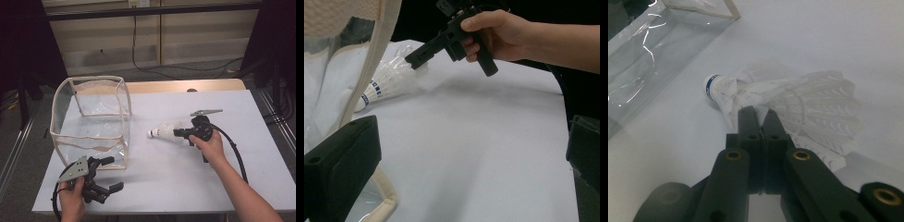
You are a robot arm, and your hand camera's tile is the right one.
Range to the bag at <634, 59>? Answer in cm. 30.3 centimetres
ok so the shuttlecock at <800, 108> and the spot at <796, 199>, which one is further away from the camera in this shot The shuttlecock at <800, 108>
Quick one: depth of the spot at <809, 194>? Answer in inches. 2.1 inches
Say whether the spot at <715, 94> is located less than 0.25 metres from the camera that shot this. Yep
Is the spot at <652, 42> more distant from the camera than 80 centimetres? Nope
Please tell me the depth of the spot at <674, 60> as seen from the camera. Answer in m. 0.265 metres
